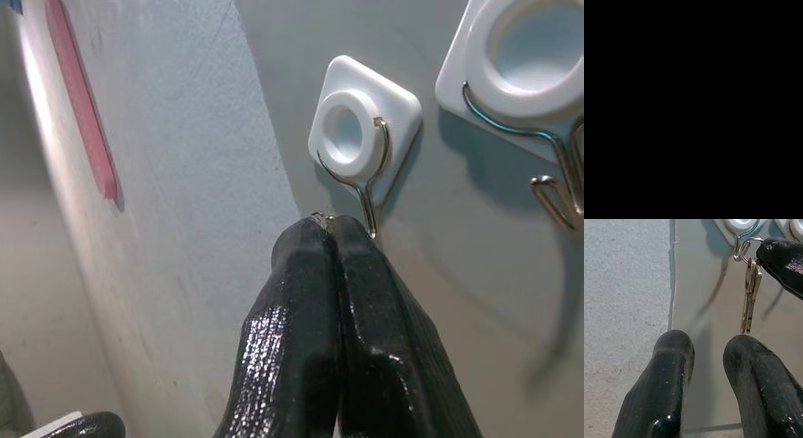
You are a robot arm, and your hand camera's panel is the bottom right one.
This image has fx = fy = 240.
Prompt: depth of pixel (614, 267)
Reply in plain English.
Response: Pixel (614, 267) sits about 18cm away.

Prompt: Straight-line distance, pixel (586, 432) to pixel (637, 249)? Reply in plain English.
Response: 16cm

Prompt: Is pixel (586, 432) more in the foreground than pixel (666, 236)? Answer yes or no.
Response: no

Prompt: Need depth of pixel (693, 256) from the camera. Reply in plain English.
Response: 19cm, roughly.

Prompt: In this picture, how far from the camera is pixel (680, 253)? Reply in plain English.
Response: 19cm from the camera.

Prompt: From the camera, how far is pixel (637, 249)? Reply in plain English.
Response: That's 18cm.

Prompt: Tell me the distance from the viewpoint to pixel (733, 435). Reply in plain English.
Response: Estimated at 25cm.

